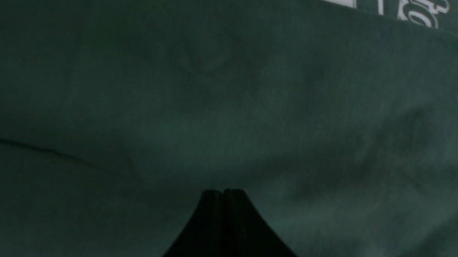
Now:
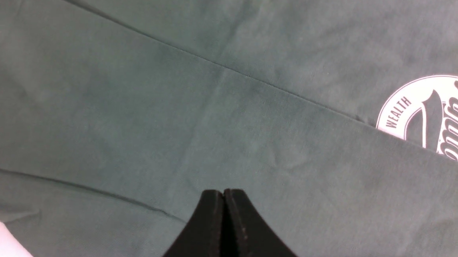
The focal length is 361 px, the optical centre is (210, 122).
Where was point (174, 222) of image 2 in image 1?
[75, 158]
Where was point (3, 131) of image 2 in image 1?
out of view
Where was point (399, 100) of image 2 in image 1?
out of view
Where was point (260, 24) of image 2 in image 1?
out of view
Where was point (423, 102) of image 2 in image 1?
out of view
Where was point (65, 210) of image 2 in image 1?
out of view
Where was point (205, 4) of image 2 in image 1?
out of view
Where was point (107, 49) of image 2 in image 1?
out of view
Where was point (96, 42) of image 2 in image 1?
out of view
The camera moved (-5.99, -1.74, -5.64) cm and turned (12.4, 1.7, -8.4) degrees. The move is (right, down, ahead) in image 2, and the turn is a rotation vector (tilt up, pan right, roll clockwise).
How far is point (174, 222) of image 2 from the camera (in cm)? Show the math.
Match in image 1: (75, 158)
Lens distortion: small
Corrected for the turn = (75, 158) rotated by (-12.4, -1.7, 8.4) degrees = (47, 218)
Parallax in x = 47 - 174 = -127 px
Pixels from centre = 47 - 210 = -163 px
Depth = (focal length * move right - pixels from centre * move ahead) / parallax = (361 * (-5.99) - (-163) * (-5.64)) / (-127) = (-2162.39 - 919.32) / (-127) = -3081.71 / (-127) = 24.3 cm
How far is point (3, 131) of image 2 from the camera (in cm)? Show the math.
Match in image 1: out of view, so can't triangulate
Estimated depth: about 25.7 cm
